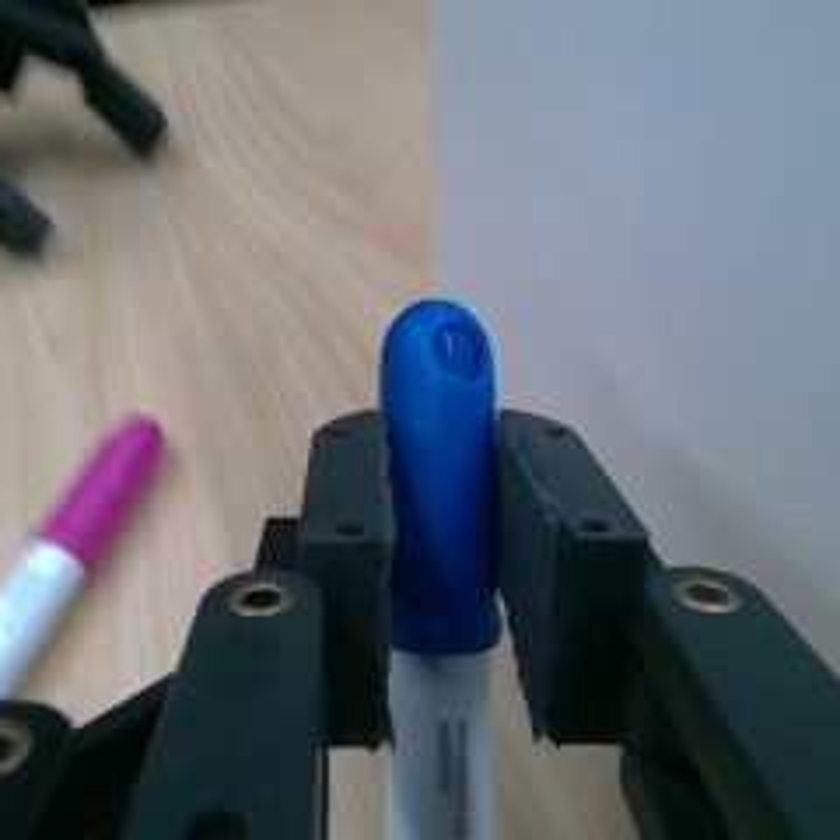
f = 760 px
Were the photo reflected across its vertical midline, where would the magenta-capped marker at x=85, y=516 end up, left or right? -> Right.
If the items were numbered upward starting from the bottom of the picture, which of the blue marker at x=435, y=379 or the magenta-capped marker at x=85, y=516 gets the larger number? -> The blue marker.
If the magenta-capped marker at x=85, y=516 and the blue marker at x=435, y=379 got mixed up and traded places, where would the magenta-capped marker at x=85, y=516 sit relative to the blue marker at x=435, y=379 afterward, right or left? -> Right.
